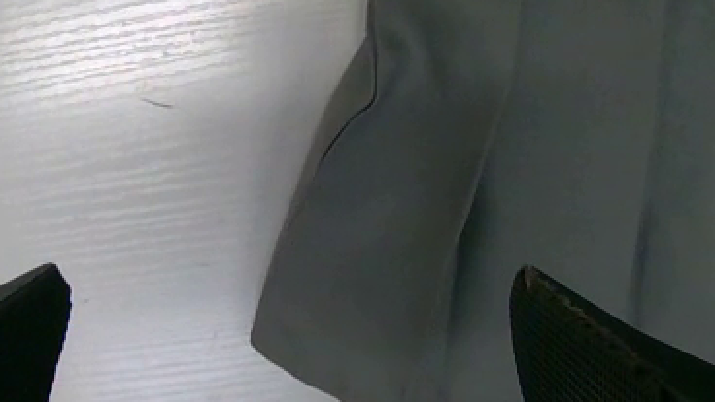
Is the fabric @ [640, 72] leftwards compared to the claw?
=> No
How far must you still advance to be level with the fabric @ [640, 72]?
=> Around 14.6 cm
